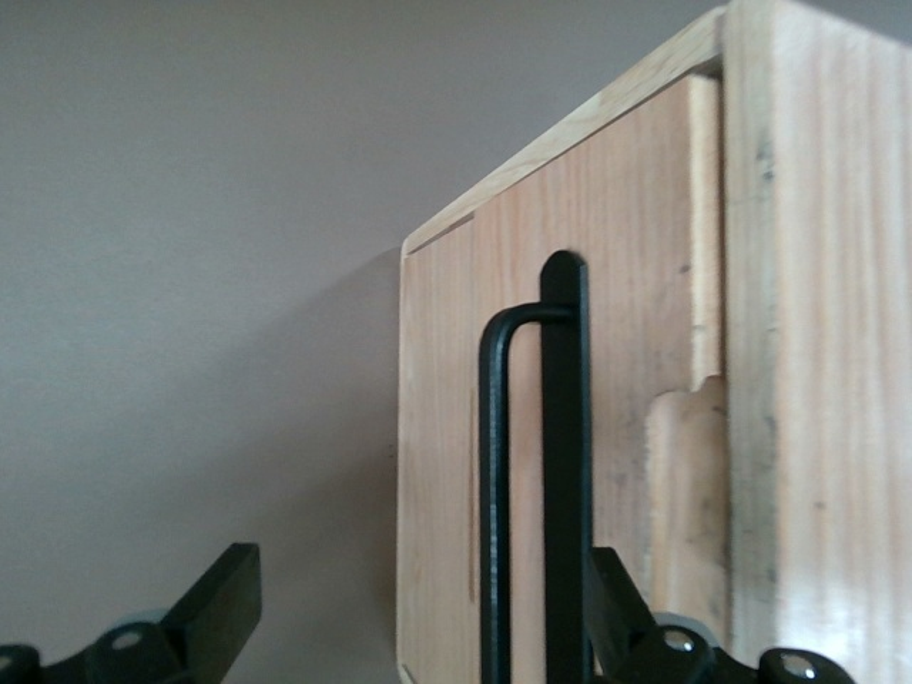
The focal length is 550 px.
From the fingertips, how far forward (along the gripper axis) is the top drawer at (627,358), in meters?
0.007 m
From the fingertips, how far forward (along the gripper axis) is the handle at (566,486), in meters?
0.021 m
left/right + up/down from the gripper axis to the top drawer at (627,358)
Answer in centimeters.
right: 6.1 cm, up: 4.9 cm
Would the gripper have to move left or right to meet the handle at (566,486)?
right
